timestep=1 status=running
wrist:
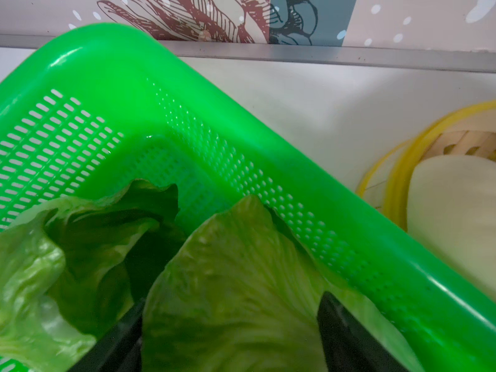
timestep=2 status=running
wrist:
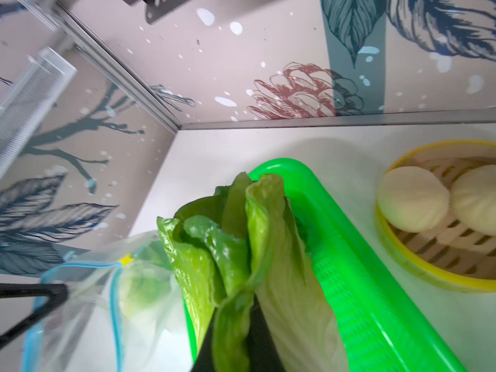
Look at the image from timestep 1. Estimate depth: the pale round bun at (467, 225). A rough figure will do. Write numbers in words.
four inches

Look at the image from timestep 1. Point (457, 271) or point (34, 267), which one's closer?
point (34, 267)

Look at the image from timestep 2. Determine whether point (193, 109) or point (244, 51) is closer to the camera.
point (244, 51)

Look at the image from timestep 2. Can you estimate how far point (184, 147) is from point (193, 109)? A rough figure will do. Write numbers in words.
five inches

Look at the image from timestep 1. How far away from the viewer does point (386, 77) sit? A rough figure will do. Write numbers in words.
nine inches

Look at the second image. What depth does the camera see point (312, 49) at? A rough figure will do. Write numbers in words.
fifteen inches

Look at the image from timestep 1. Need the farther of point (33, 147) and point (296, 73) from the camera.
point (296, 73)

